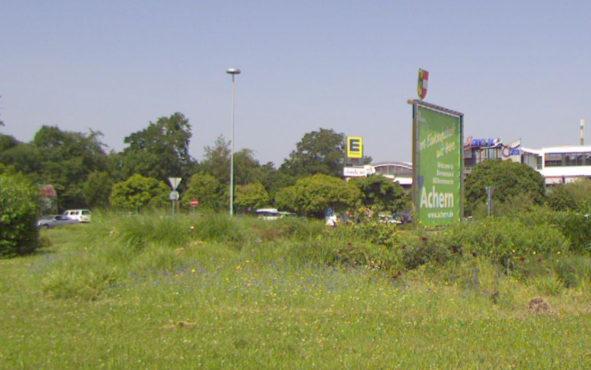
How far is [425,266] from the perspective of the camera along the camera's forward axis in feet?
30.9

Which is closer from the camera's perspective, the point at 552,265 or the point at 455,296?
the point at 455,296

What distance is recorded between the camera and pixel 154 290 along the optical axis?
7740 millimetres

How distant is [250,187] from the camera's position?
74245 millimetres

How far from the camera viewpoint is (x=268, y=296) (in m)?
7.52

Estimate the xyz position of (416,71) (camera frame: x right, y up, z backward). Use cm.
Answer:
(261, 234, -1432)

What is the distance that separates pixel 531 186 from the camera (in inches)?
1873

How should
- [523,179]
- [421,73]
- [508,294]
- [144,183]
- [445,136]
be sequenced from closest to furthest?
[508,294], [421,73], [445,136], [523,179], [144,183]

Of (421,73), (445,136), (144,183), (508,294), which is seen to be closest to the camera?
(508,294)

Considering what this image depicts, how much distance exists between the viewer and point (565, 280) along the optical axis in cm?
818

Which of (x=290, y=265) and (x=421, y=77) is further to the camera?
(x=421, y=77)

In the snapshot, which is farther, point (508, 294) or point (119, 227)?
point (119, 227)

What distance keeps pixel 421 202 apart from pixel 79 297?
885cm

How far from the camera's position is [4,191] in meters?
13.7

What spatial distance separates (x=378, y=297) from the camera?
7.47 meters

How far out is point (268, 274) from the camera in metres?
7.95

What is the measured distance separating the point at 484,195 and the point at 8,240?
32.3 m

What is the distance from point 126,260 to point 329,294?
8.40 ft

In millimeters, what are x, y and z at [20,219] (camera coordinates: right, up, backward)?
(-5262, -652, -14342)

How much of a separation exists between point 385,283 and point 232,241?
3196 millimetres

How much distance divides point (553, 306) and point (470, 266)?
101cm

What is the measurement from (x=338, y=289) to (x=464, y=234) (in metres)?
3.25

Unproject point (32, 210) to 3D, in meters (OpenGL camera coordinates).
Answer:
(-5.17, -0.49, -14.68)
